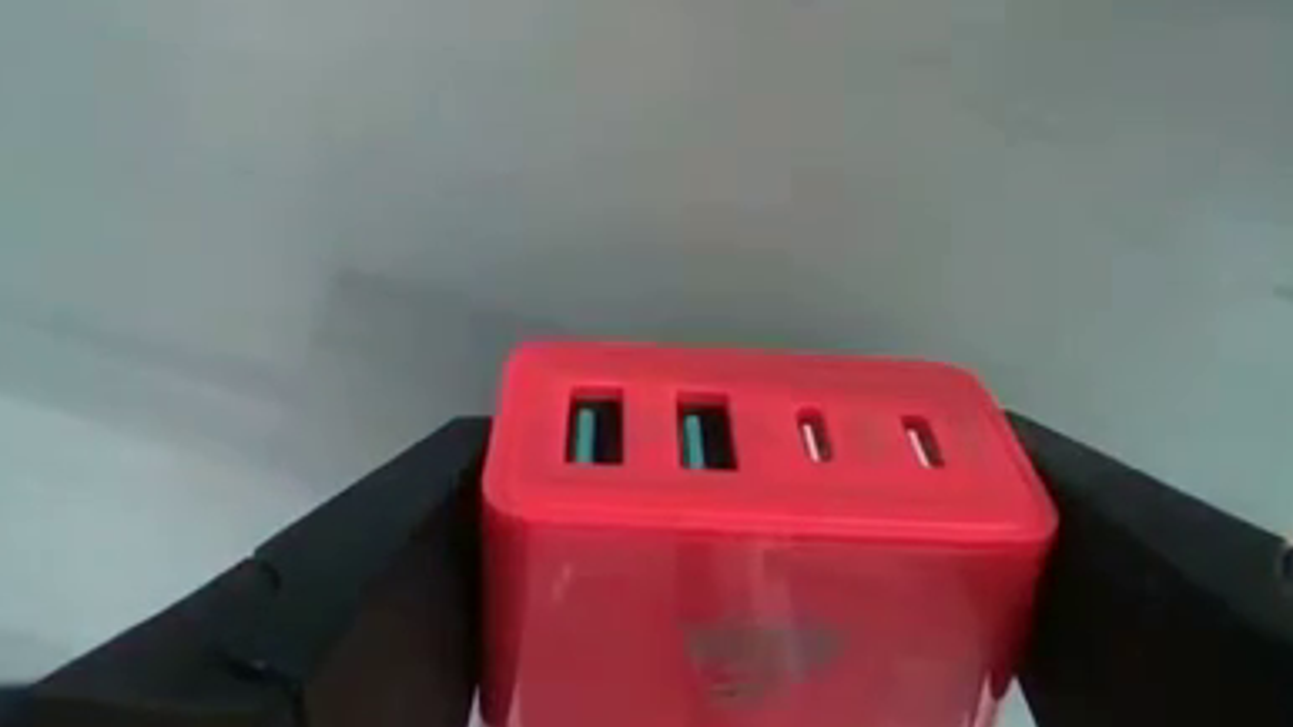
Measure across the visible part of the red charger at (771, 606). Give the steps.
Real span ~ 4.2 cm
Edge pixels: (487, 606), (1030, 606)
Span in the image = 1030 - 487 = 543 px
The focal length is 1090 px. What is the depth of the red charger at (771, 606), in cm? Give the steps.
Depth = focal length * real span / span in the image = 1090 * 4.2 / 543 = 8.4 cm
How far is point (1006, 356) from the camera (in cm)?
11.4
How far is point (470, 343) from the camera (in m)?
0.112
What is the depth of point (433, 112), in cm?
10.4
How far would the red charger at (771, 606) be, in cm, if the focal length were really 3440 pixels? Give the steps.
Depth = focal length * real span / span in the image = 3440 * 4.2 / 543 = 26.6 cm
